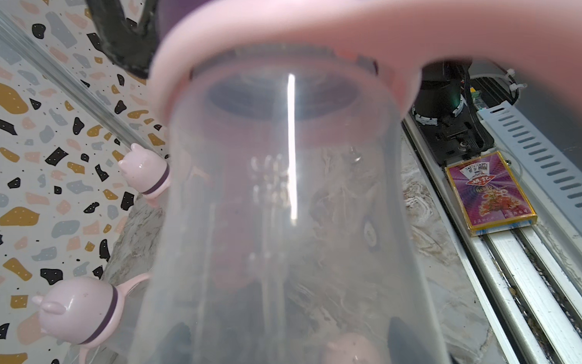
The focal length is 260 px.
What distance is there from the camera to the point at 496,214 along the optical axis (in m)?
0.298

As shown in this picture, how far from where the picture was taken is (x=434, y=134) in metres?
0.406

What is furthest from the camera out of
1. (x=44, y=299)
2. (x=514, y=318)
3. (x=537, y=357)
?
(x=44, y=299)

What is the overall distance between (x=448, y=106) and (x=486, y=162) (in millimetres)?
98

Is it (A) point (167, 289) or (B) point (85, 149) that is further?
(B) point (85, 149)

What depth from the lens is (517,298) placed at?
26.8cm

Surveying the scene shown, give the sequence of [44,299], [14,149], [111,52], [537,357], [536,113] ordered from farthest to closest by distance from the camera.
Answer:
[14,149], [536,113], [44,299], [537,357], [111,52]

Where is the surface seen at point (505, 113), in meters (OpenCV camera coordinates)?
(0.315, -0.094, 0.385)

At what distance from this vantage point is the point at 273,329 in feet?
0.200

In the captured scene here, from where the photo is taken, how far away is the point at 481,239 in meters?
0.311

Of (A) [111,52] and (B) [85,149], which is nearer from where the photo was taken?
(A) [111,52]

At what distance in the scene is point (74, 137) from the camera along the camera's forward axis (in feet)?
2.159

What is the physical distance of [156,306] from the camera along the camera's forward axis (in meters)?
0.063

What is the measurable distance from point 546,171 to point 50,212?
34.88 inches

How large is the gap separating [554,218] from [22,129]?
36.98 inches

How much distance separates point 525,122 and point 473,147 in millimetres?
81

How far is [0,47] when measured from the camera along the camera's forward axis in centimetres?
56.5

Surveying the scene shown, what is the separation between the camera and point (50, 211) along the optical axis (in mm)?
563

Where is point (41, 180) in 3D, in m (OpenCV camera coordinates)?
(-0.560, -0.003, 0.563)

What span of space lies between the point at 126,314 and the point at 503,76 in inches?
25.51

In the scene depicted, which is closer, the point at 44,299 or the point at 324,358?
the point at 324,358

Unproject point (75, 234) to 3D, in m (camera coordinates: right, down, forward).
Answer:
(-0.510, 0.117, 0.595)

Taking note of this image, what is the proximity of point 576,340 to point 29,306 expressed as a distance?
2.654 ft
